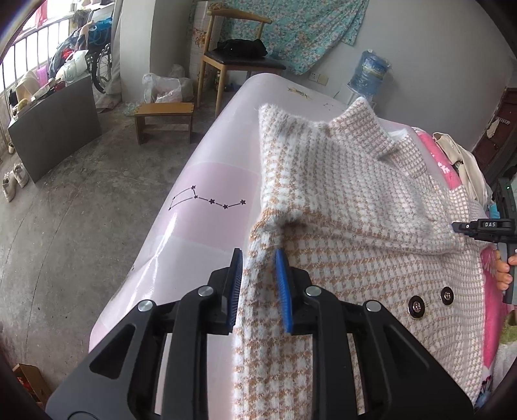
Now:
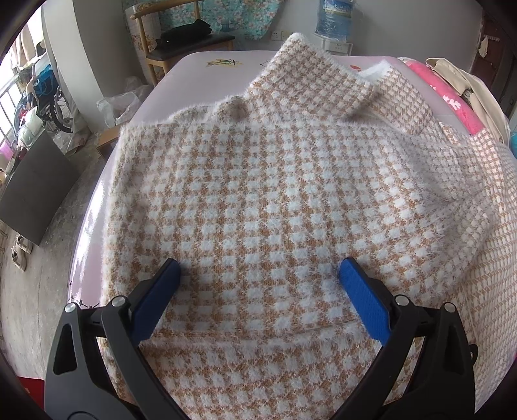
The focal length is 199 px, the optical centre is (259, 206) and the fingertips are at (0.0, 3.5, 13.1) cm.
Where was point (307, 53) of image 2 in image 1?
[366, 113]
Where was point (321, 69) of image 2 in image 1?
[371, 125]
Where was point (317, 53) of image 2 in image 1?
[371, 115]
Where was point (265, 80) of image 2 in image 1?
[343, 121]
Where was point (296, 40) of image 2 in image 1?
[362, 103]
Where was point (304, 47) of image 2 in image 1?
[365, 108]
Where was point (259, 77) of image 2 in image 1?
[340, 117]
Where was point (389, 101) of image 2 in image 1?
[402, 155]
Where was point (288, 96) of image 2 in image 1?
[353, 134]
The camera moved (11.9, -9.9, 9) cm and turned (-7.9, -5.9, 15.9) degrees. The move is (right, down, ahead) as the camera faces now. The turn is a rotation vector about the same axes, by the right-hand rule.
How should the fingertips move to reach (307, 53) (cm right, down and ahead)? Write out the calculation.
Match in image 1: (366, 113)
Lens distortion: too large to triangulate
Depth ≈ 16.9 cm
Right of the camera ≈ 5.4 cm
Down from the camera ≈ -17.2 cm
Offset = (right, down, depth) − fingertips = (5.4, -17.2, 16.9) − (0.0, 3.5, 13.1) = (5.4, -20.7, 3.8) cm
Between the fingers? no
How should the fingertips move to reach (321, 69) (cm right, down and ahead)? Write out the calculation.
Match in image 1: (371, 125)
Lens distortion: too large to triangulate
Depth ≈ 17.3 cm
Right of the camera ≈ 6.8 cm
Down from the camera ≈ -15.0 cm
Offset = (right, down, depth) − fingertips = (6.8, -15.0, 17.3) − (0.0, 3.5, 13.1) = (6.8, -18.5, 4.2) cm
Between the fingers? no
